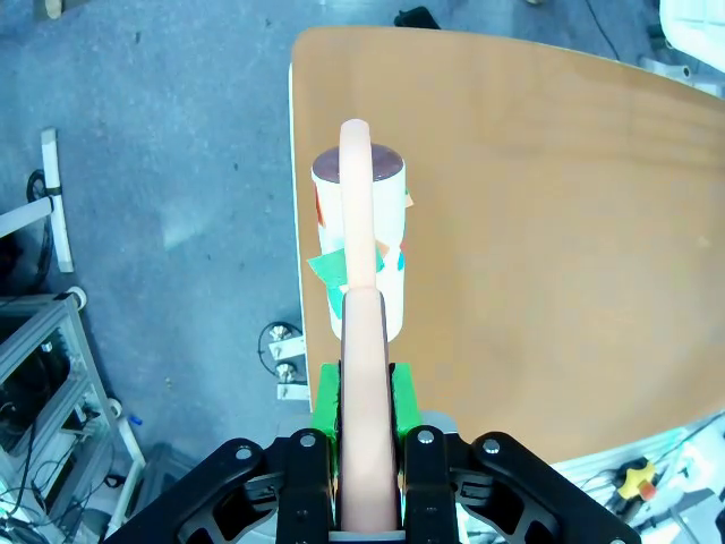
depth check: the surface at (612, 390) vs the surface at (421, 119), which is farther surface at (612, 390)
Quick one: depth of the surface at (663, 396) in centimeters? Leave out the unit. 55.6
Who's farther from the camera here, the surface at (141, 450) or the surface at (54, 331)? surface at (141, 450)
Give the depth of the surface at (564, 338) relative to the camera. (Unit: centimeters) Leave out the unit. 48.5
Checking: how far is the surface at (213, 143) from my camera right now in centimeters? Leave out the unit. 114.1
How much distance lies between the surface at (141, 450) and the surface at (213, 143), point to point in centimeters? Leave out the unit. 136.5
